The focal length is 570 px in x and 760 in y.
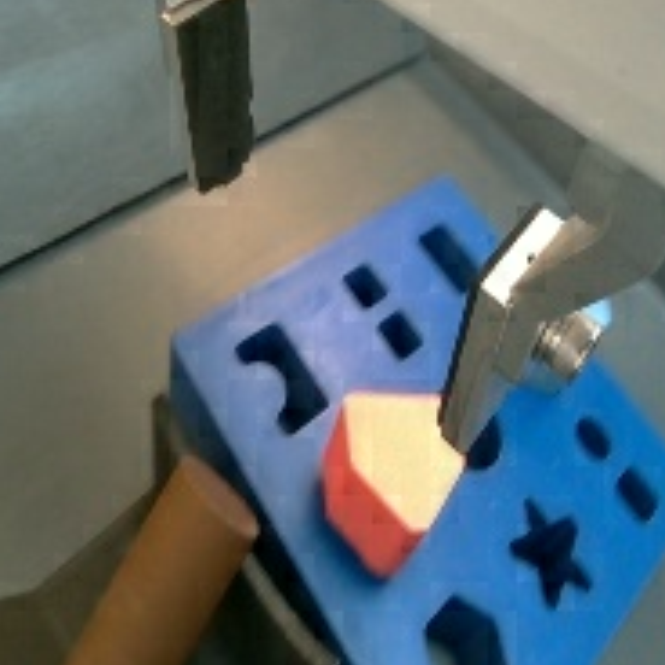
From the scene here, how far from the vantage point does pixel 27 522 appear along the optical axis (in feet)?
0.93

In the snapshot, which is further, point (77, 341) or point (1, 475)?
point (77, 341)

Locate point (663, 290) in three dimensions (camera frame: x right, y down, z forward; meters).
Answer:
(0.284, -0.026, 0.499)

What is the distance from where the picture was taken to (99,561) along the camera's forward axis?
278 mm

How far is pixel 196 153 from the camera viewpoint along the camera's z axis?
6.11 inches

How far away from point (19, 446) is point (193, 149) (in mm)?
218

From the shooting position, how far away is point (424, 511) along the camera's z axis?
23.1 centimetres

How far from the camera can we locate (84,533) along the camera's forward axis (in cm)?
28.9

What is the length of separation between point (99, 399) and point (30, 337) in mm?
54

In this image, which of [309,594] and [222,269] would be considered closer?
[309,594]

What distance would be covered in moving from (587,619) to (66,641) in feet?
0.85

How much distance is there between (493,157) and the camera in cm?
53.7

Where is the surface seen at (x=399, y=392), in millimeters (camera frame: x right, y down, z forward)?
(38, 26, 322)

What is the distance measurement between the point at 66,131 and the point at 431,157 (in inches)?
11.88

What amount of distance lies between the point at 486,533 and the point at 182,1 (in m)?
0.24

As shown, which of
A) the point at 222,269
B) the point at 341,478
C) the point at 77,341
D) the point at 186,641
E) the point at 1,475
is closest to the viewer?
the point at 186,641

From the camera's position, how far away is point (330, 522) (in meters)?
0.27

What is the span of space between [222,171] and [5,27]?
0.27 meters

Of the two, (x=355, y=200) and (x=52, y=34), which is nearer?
(x=52, y=34)

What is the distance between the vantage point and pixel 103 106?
1.256 ft

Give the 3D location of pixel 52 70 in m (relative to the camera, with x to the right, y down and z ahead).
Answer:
(-0.181, -0.127, 0.362)

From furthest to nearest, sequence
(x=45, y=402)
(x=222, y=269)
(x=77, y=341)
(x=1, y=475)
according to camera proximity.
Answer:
(x=222, y=269) → (x=77, y=341) → (x=45, y=402) → (x=1, y=475)

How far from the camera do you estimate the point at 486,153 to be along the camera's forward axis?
0.54m
